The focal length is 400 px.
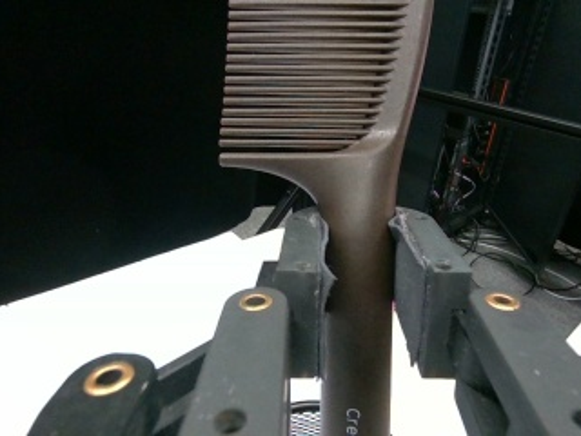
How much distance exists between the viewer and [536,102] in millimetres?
1443

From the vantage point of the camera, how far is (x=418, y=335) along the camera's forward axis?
0.253 feet

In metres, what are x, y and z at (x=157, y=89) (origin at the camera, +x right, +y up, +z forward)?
(-0.145, 0.140, 0.444)

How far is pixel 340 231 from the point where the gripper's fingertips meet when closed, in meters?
0.02

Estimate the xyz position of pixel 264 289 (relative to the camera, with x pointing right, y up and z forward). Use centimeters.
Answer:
(-0.5, -1.3, 7.4)

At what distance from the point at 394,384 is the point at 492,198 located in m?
1.70

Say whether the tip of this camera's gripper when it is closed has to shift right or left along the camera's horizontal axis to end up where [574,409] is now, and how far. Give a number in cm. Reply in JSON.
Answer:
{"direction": "right", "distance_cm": 1.6}

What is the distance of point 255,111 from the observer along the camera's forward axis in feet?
0.32

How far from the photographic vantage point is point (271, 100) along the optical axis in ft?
0.32

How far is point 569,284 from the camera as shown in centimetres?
147.5

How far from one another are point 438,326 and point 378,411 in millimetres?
45

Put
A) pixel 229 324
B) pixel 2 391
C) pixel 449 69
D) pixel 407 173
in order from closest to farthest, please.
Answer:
pixel 229 324, pixel 2 391, pixel 449 69, pixel 407 173

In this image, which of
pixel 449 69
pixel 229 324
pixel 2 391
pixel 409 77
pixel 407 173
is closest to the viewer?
pixel 229 324

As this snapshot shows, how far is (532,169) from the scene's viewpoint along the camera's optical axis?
1.47 m

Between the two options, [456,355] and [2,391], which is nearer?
[456,355]

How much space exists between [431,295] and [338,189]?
0.111 feet

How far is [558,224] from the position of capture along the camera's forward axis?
1.31 metres

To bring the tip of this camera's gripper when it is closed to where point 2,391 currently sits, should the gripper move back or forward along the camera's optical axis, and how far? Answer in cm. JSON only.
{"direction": "forward", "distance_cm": 20.6}

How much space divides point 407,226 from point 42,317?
1.313ft

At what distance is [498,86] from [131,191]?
63.82 inches

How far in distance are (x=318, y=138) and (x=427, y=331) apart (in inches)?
1.98

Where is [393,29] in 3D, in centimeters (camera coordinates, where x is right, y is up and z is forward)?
(2.4, 4.4, 9.0)

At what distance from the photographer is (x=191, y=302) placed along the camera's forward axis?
1.345 ft

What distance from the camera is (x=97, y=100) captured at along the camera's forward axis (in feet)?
1.37

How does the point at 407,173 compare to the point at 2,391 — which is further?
the point at 407,173

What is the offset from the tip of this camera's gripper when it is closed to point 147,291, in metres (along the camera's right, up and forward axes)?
(-0.165, -0.070, 0.311)
